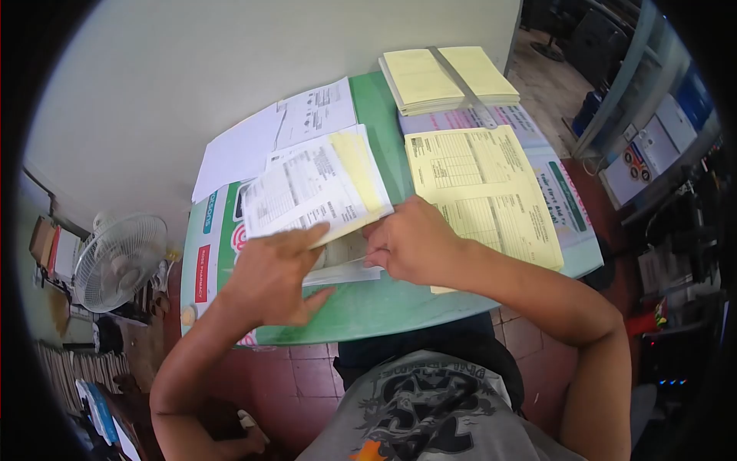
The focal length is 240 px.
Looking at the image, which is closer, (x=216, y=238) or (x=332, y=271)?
(x=332, y=271)

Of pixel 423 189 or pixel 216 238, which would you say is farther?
pixel 216 238

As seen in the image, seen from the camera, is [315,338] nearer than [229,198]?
Yes

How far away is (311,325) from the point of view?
0.329 m

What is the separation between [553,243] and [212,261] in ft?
2.036

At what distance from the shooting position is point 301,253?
0.808 feet

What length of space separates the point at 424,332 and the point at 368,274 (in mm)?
198

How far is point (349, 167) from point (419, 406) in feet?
1.248

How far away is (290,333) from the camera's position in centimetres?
32.8

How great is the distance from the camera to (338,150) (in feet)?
1.326

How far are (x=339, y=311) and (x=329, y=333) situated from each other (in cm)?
3.7

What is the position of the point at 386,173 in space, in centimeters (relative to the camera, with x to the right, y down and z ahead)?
(2.0, -10.7, 40.5)

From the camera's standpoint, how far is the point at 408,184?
0.392 meters

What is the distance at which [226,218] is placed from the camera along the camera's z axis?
0.437 m

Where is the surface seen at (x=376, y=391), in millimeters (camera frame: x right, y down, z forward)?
(2, 238, 299)

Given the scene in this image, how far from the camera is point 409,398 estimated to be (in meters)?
0.260

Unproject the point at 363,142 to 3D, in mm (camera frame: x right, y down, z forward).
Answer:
(-22, -166, 401)

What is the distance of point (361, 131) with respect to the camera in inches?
16.36

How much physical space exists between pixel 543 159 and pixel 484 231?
23.1cm

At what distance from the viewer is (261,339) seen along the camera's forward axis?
328mm

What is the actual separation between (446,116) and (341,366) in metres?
0.605
